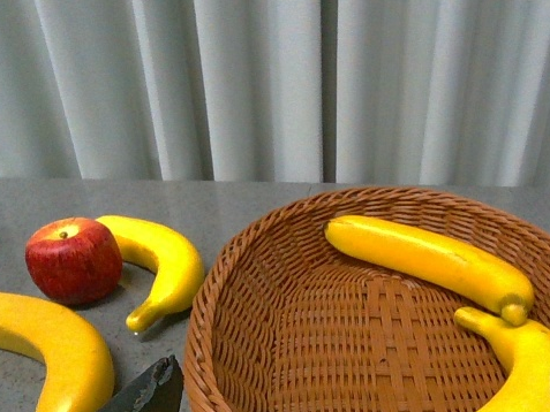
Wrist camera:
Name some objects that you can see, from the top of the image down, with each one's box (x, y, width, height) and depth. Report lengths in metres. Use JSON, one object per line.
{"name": "yellow banana", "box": [325, 215, 209, 111], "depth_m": 0.343}
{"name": "yellow banana", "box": [97, 215, 107, 118], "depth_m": 0.375}
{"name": "red apple", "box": [25, 218, 97, 87], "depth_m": 0.355}

